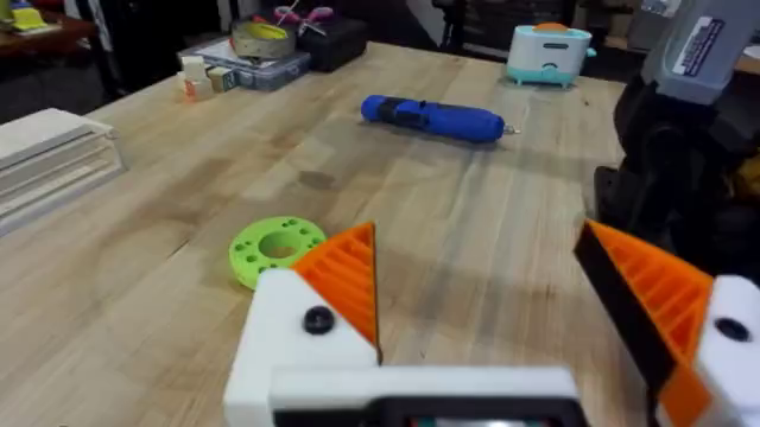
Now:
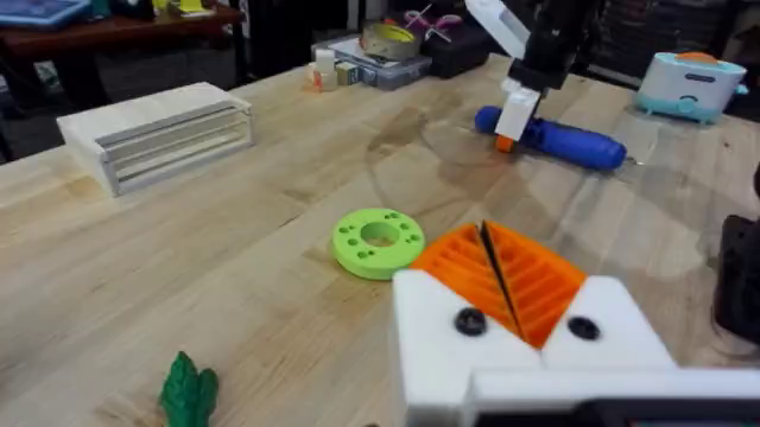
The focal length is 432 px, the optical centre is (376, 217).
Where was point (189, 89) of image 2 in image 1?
[31, 119]
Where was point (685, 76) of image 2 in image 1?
[544, 45]
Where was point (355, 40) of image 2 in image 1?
[226, 43]
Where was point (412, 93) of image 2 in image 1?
[295, 91]
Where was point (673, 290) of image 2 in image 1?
[562, 244]
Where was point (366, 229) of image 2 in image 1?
[264, 242]
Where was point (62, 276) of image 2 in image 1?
out of view
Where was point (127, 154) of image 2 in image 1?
out of view
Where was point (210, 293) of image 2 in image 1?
[95, 348]
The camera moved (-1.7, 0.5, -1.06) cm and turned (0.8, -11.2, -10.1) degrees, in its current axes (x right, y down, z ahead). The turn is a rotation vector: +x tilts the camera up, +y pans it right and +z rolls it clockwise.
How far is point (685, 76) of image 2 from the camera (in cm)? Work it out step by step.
In image 1: (544, 45)
Lens distortion: small
Without the rotation = (544, 45) rotated by (-0.8, 11.2, 10.1) degrees = (681, 77)
Shift in x = 681 - 685 = -4 px, too small to triangulate
Estimated depth ~ 68.8 cm
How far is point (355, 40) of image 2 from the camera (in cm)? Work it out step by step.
In image 1: (226, 43)
Lens distortion: small
Without the rotation = (226, 43) rotated by (-0.8, 11.2, 10.1) degrees = (346, 41)
Shift in x = 346 - 355 = -9 px, too small to triangulate
Estimated depth ~ 84.2 cm
